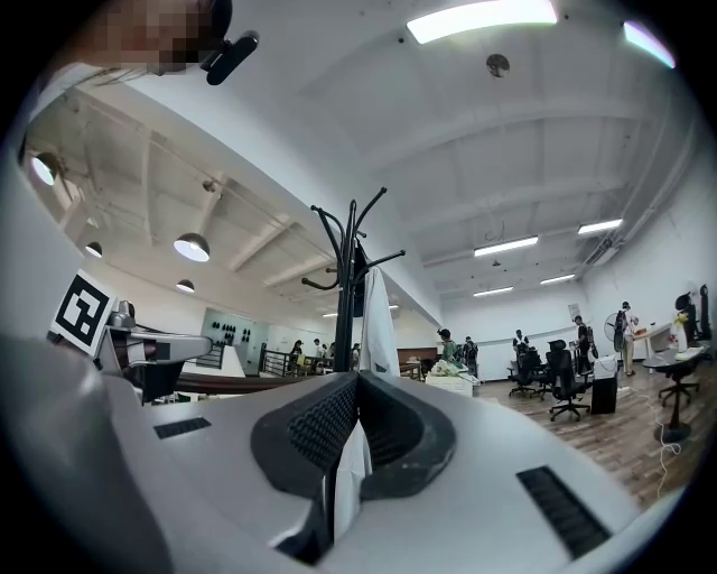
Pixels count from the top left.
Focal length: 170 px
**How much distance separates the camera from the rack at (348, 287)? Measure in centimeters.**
50.8 cm

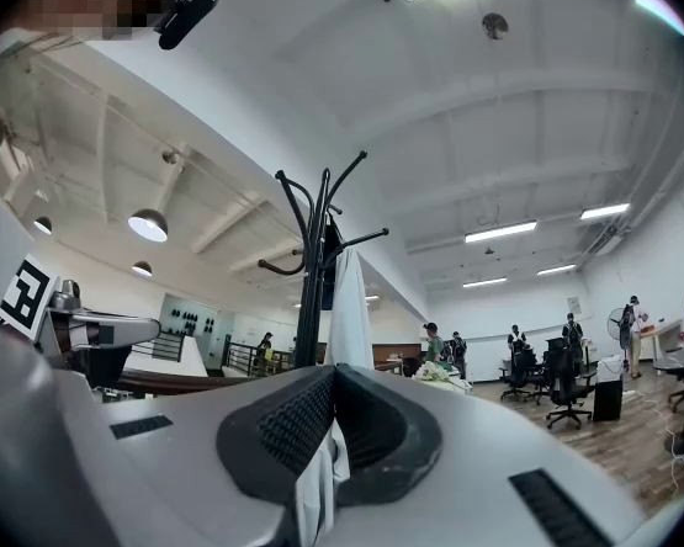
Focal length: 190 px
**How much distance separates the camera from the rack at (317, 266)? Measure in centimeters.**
44.6 cm

